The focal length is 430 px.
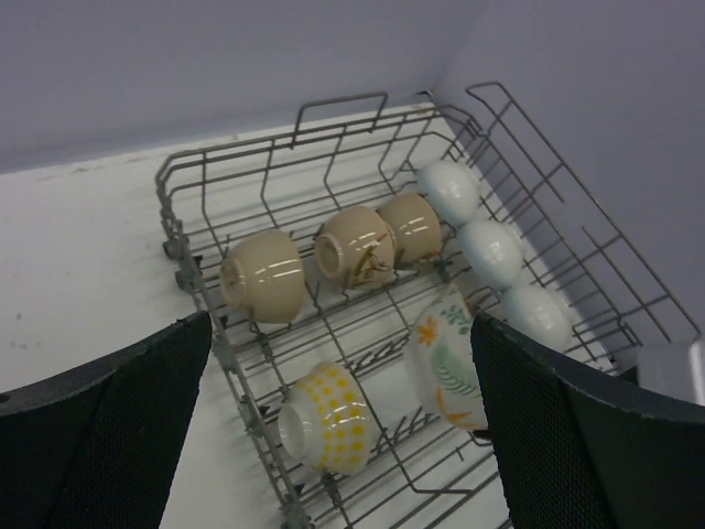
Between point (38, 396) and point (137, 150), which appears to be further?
point (137, 150)

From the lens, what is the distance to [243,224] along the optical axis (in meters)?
0.636

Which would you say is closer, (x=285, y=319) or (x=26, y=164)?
(x=285, y=319)

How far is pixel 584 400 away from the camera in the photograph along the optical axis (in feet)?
0.249

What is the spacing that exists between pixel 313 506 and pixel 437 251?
35.8 centimetres

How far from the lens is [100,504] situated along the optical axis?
86 mm

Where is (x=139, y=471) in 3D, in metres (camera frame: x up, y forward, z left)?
(-0.048, 0.101, 0.053)

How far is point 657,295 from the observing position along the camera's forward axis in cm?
70.9

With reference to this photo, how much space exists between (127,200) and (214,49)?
24.0 centimetres

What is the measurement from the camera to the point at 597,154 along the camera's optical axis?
722 mm

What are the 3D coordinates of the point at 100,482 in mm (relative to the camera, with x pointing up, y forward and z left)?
(-44, 86, 53)

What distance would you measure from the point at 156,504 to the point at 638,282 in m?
0.816

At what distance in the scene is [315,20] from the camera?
623 millimetres

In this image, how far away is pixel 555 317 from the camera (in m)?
0.598

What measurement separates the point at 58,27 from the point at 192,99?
0.188 meters

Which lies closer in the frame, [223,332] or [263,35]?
[223,332]

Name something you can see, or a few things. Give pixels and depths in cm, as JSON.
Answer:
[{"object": "yellow-dotted bowl", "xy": [327, 418], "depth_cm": 41.3}]

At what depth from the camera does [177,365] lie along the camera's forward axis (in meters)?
0.123
